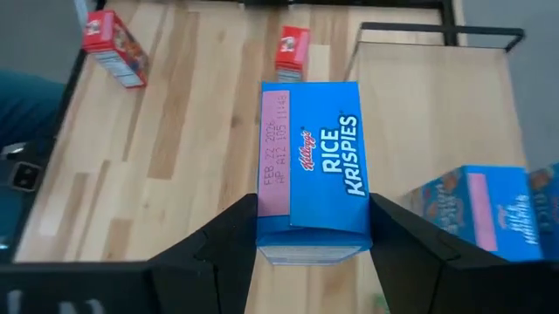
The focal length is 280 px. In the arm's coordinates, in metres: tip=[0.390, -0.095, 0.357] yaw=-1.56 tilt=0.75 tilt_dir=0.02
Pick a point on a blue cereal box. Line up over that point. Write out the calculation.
Blue cereal box: at (313, 232)
Where the gripper would land: (310, 207)
Gap right in the picture ≈ 0.000 m
Gap up in the picture ≈ -0.011 m
Picture right, in the arm's axes = (cos(yaw), sin(yaw)) = (cos(-1.56), sin(-1.56)) = (0.011, -1.000)
Picture up, in the arm's axes = (-sin(yaw), cos(yaw)) = (1.000, 0.011)
Move = gap right * picture right + gap up * picture up = 0.000 * (0.011, -1.000) + (-0.011) * (1.000, 0.011) = (-0.011, 0.000) m
New position = tip + move = (0.390, -0.095) + (-0.011, 0.000) = (0.379, -0.095) m
Distance to move = sqrt((-0.011)^2 + 0.000^2) = 0.011 m
Lined up before moving (within 0.02 m)? 0.011 < 0.02, so yes
